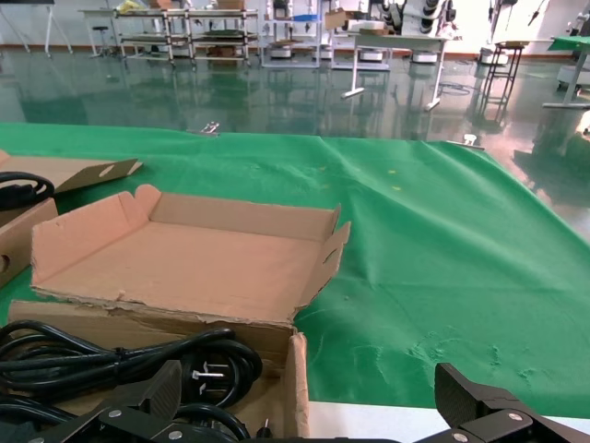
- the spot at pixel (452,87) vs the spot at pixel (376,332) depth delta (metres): 3.690
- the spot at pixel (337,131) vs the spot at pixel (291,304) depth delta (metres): 2.680
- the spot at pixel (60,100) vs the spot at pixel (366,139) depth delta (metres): 3.030
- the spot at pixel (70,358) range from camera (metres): 0.249
